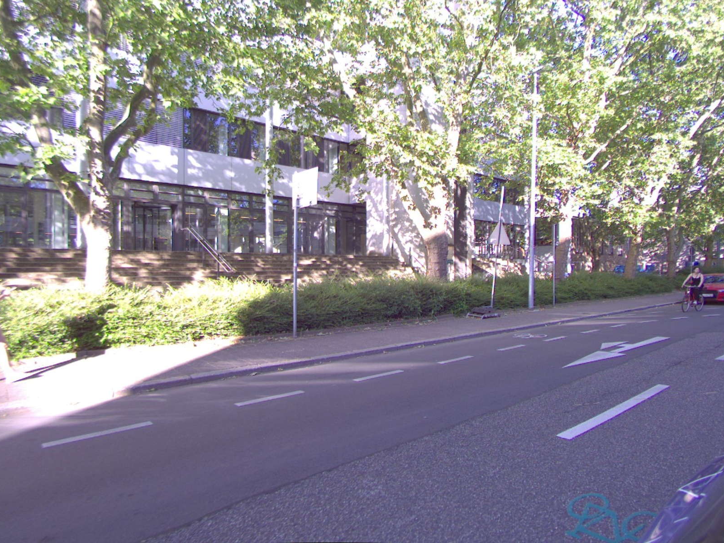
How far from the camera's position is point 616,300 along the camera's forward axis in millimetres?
21012

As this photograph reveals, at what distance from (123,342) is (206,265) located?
896cm

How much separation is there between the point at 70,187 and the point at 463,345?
8.21 meters

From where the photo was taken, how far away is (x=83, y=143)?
6833 mm

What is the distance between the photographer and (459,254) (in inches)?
1093

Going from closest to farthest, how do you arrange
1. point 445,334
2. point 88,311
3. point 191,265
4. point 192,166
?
point 88,311 < point 445,334 < point 191,265 < point 192,166

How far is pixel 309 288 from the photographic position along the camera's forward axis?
11761 mm

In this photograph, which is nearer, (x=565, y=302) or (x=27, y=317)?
(x=27, y=317)

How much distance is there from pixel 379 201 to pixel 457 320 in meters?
14.2

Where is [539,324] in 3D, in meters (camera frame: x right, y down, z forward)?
(5.10, 1.48, 13.35)

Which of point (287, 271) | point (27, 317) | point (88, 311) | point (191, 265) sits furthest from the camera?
point (287, 271)

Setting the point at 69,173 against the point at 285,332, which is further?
the point at 285,332

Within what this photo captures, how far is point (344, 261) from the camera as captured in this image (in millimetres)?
21662

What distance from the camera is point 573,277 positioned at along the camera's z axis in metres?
23.4

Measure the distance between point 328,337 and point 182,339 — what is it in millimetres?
3045

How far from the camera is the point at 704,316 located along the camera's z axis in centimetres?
1470

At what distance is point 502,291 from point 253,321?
33.5 ft

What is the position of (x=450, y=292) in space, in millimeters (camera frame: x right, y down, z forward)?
(2663, 603, 13812)

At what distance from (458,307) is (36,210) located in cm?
1662

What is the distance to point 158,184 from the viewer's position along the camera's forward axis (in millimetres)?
24798

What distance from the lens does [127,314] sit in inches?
300

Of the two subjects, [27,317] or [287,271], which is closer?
[27,317]

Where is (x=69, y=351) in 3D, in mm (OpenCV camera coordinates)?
(-4749, 1246, 6991)
